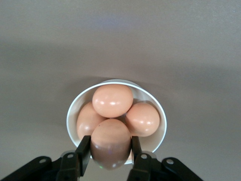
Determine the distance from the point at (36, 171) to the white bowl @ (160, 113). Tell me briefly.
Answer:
Looks like 0.136 meters.
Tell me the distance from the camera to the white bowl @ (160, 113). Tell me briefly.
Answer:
Depth: 0.178 meters.
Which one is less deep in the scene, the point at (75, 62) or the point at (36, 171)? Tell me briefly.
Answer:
Pretty sure it's the point at (36, 171).
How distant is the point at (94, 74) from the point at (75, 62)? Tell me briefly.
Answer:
About 0.029 meters, straight-line.
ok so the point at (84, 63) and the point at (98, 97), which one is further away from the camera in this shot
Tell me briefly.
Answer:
My answer is the point at (84, 63).
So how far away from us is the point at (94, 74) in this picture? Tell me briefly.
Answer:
The point at (94, 74) sits about 0.196 meters away.
